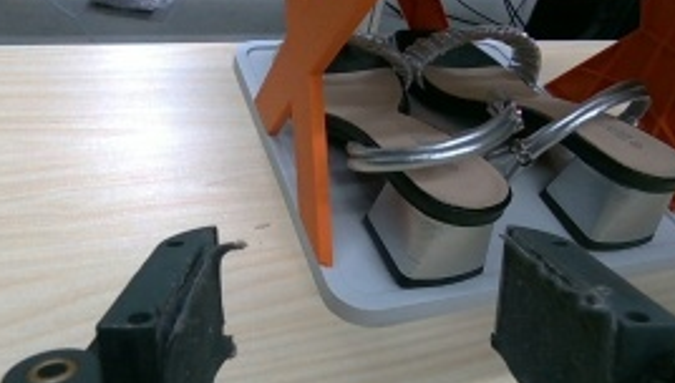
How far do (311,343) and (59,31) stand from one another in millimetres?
1780

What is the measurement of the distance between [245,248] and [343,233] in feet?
0.173

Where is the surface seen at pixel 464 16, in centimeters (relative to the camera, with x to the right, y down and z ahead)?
(48.6, -66.9, 216.4)

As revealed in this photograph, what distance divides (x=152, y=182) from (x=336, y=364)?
151 millimetres

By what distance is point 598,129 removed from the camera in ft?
1.031

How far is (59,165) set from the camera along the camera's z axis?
310 millimetres

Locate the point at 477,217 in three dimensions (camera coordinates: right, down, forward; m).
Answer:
(0.061, 0.012, 0.243)

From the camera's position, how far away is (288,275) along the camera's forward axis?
0.277 metres

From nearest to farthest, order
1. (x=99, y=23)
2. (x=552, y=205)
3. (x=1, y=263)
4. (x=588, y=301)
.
(x=588, y=301) → (x=1, y=263) → (x=552, y=205) → (x=99, y=23)

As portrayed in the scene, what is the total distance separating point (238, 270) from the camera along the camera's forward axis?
0.899 feet

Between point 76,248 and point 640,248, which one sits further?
point 640,248

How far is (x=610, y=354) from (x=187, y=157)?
0.293 metres

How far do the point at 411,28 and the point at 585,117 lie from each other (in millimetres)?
213

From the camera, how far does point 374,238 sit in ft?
0.954

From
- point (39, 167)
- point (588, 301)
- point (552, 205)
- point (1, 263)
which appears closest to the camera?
point (588, 301)

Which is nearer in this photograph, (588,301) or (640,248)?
(588,301)

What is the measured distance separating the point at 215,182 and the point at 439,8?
0.255 meters

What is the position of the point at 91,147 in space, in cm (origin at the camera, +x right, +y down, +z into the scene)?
(-14.9, -2.6, 32.6)

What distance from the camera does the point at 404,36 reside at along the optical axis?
44.1cm

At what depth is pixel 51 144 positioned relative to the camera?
1.056 ft

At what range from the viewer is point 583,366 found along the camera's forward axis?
77 millimetres

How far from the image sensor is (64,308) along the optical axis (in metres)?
0.241

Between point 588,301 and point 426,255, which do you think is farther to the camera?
point 426,255
